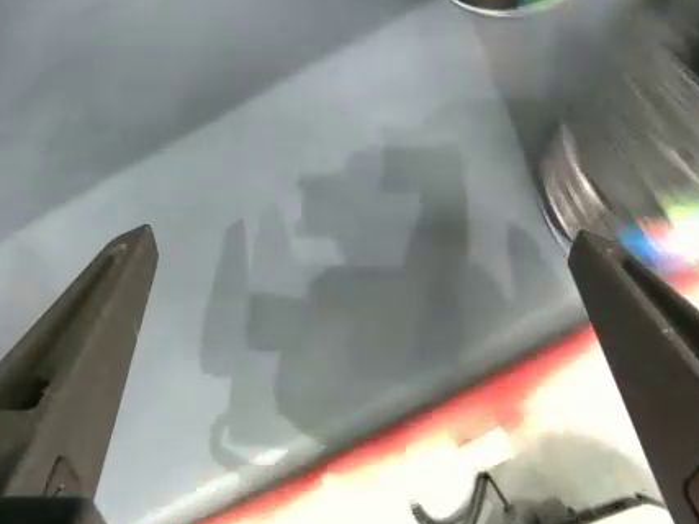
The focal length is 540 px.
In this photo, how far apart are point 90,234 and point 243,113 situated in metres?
0.083

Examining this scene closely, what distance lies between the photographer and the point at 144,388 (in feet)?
0.657

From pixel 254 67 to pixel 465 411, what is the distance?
0.547 ft

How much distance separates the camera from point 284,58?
0.766 feet

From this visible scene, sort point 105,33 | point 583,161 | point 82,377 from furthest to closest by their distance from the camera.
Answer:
point 105,33
point 583,161
point 82,377

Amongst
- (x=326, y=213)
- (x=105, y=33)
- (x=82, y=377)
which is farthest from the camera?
(x=105, y=33)

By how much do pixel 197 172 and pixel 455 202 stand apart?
10.7 centimetres

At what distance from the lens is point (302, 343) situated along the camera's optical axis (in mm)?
195

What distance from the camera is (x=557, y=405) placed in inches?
7.31

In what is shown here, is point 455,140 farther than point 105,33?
No

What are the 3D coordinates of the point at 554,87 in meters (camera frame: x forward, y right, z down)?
(0.209, 0.078, -0.067)

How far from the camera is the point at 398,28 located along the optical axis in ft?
0.748

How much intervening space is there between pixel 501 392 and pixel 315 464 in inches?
2.74

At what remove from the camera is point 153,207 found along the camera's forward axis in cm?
22.3

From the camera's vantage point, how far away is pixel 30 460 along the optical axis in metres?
0.069

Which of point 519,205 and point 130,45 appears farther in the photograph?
point 130,45

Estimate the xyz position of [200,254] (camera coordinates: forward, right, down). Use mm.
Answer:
(213, -60, -3)

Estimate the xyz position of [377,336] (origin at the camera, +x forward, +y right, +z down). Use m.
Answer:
(0.192, 0.010, 0.027)

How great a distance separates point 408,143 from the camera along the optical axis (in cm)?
21.2

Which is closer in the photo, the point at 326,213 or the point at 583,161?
the point at 583,161

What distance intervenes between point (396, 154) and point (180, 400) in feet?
0.411

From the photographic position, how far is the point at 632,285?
10.4cm

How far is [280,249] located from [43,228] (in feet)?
0.363
